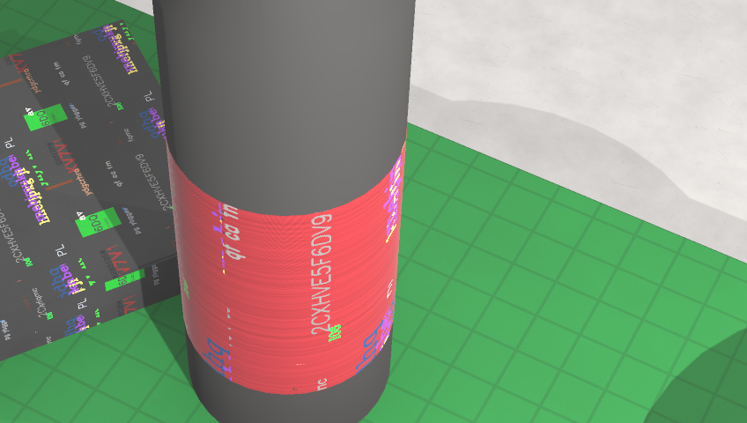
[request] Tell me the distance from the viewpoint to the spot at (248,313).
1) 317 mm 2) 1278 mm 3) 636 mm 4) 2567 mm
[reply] 3) 636 mm
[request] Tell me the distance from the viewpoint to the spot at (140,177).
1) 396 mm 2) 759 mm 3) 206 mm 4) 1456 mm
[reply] 2) 759 mm
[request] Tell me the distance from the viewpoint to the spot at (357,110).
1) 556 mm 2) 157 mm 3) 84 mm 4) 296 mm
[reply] 1) 556 mm
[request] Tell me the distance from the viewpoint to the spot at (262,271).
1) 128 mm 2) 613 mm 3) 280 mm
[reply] 2) 613 mm
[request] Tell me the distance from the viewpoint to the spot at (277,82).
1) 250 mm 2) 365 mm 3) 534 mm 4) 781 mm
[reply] 3) 534 mm
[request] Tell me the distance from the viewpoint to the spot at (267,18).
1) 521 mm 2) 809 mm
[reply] 1) 521 mm
